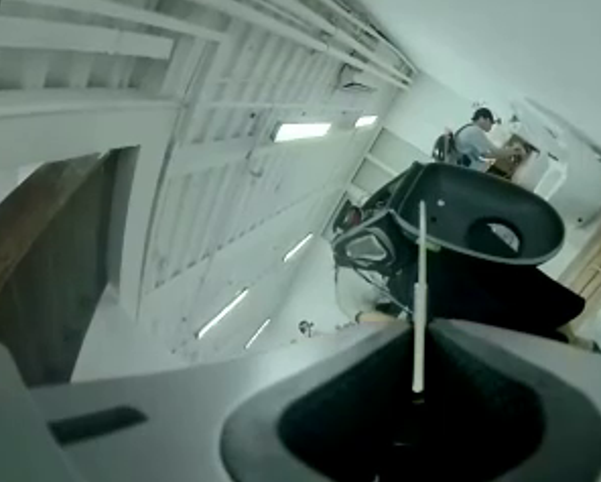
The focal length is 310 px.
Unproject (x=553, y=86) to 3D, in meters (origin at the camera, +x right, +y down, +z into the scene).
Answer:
(1.110, -0.684, 0.933)

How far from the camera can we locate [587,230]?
1.567 meters

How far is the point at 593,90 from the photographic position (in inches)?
25.43

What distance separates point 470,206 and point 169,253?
8.828 ft

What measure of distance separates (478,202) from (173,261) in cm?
284.1

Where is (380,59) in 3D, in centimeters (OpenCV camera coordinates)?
(78.6, -201.9, 297.3)

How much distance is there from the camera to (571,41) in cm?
48.3

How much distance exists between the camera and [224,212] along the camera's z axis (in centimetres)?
323.3

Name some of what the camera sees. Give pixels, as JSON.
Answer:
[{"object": "key", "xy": [417, 275]}]

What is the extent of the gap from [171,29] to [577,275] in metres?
2.594

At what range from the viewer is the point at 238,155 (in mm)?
2695

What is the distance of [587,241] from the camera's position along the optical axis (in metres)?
1.473

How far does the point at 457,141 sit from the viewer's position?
2255 millimetres

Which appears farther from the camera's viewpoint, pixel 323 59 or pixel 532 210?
pixel 323 59

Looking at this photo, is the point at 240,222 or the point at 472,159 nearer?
the point at 472,159

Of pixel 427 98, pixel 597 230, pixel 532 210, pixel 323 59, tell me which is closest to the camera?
pixel 532 210

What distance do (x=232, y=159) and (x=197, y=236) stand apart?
0.888 metres

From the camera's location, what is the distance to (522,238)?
0.683m
